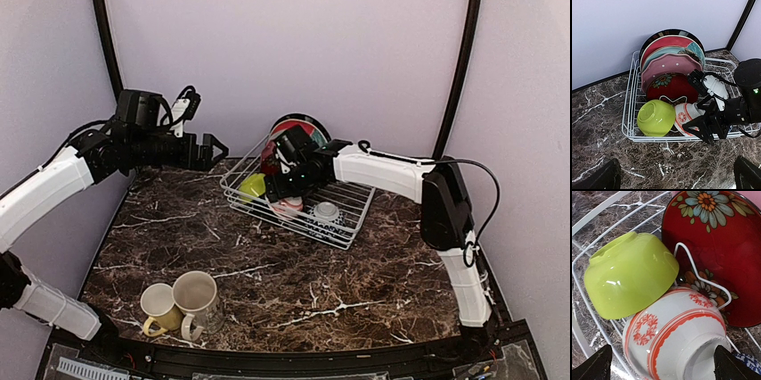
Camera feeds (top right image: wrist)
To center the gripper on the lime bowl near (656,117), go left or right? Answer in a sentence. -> In this image, the lime bowl near (656,117) sits on the gripper's left.
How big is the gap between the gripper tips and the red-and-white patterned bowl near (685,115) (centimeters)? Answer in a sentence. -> The straight-line distance between the gripper tips and the red-and-white patterned bowl near (685,115) is 25.0 centimeters.
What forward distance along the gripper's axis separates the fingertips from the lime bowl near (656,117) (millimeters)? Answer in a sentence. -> The axial distance from the jaws to the lime bowl near (656,117) is 207 millimeters.
